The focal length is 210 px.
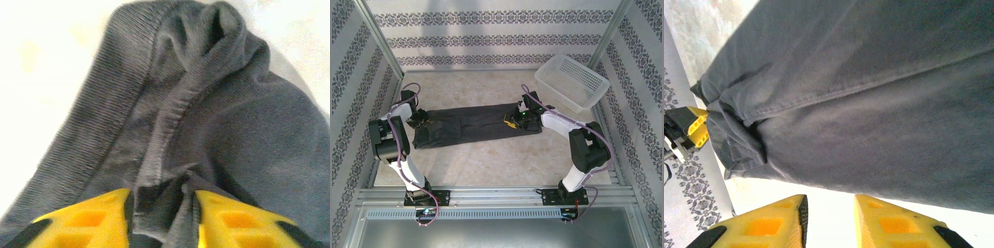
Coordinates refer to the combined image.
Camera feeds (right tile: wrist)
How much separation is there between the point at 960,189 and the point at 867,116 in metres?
0.082

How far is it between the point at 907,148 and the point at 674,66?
0.700 m

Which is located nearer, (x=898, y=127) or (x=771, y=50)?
(x=898, y=127)

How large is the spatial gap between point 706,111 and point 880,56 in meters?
0.394

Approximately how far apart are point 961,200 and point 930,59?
95 millimetres

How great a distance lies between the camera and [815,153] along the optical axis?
23.5 centimetres

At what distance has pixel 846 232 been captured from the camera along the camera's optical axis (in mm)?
243

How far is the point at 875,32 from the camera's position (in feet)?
0.469

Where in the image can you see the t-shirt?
[870, 103]

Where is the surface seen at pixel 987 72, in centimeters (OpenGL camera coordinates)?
(8.2, 2.6, -10.6)

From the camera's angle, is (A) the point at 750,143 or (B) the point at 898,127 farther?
(A) the point at 750,143

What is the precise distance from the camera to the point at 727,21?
0.296 m

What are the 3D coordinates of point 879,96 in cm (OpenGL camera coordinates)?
(3.8, 2.0, -15.6)

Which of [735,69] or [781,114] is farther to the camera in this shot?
[735,69]

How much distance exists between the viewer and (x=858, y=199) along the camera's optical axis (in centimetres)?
8.3

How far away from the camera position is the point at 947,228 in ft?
0.203

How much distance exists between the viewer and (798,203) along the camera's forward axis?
0.079 meters

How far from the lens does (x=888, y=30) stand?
136 mm
